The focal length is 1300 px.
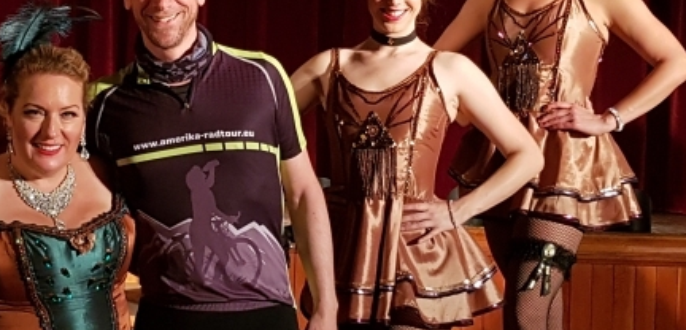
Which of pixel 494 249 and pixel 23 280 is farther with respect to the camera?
pixel 494 249

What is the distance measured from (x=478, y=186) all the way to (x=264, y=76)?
2.26 ft

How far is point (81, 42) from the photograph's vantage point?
6422 millimetres

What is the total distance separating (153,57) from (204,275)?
38 cm

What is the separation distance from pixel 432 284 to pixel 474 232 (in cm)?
152

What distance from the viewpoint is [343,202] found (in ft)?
8.59

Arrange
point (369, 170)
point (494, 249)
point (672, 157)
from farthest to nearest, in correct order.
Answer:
1. point (672, 157)
2. point (494, 249)
3. point (369, 170)

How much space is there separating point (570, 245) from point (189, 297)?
1156mm

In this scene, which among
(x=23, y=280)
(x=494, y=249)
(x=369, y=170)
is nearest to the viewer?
(x=23, y=280)

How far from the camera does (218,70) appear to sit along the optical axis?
2.24 m

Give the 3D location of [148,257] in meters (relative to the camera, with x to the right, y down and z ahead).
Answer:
(-0.33, 0.16, 2.19)

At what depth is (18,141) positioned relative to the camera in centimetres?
213

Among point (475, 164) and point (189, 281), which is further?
point (475, 164)

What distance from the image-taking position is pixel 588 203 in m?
3.01

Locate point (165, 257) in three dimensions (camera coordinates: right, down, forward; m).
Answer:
(-0.30, 0.16, 2.17)

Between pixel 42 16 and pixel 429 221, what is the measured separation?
0.88 m

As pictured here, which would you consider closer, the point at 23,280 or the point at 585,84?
the point at 23,280

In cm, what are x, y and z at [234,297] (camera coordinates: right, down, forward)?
(-18, 22, 217)

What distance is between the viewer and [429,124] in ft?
8.55

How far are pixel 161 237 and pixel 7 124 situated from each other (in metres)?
0.41

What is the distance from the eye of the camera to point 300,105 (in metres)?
2.67

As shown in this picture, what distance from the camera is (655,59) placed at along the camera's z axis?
311 cm

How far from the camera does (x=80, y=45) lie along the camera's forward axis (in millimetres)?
6433
